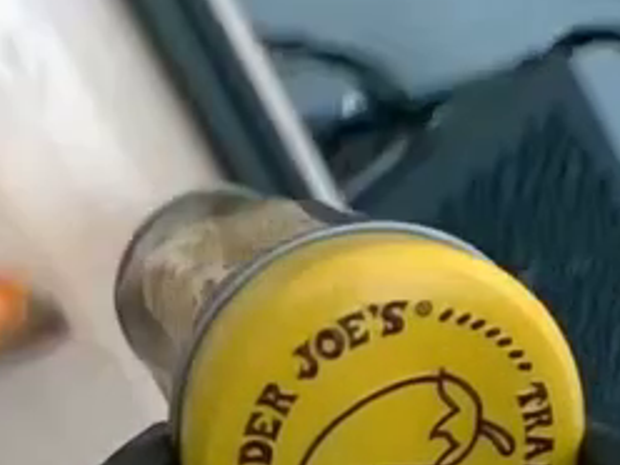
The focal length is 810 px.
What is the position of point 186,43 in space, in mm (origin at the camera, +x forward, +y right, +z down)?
(260, -39, -58)

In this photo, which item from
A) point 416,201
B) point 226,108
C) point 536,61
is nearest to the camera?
point 226,108

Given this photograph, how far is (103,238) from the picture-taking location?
26.1 cm

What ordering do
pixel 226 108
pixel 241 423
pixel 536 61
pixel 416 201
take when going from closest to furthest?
pixel 241 423 < pixel 226 108 < pixel 416 201 < pixel 536 61

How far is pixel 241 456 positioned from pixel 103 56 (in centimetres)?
20.2

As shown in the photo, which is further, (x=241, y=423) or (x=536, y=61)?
(x=536, y=61)

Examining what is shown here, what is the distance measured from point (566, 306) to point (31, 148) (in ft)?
1.645

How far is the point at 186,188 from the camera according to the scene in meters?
0.271

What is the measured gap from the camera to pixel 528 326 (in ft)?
0.292

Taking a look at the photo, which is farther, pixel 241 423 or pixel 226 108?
pixel 226 108

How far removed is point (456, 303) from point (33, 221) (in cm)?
19.6

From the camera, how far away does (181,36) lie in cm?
25.9

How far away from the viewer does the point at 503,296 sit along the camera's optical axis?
8.8 centimetres

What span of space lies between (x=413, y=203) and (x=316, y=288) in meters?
0.527

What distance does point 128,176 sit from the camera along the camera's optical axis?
0.264 metres

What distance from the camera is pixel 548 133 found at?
2.114 feet

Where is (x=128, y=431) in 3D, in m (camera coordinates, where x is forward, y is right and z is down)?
(0.265, -0.060, 0.066)

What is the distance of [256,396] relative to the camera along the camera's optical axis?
8.3cm

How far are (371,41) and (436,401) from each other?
111.3cm

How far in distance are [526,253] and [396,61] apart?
1.961ft

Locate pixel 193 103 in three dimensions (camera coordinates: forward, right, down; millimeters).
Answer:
(267, -38, -41)

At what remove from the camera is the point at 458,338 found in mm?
87

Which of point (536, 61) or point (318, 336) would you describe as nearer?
point (318, 336)
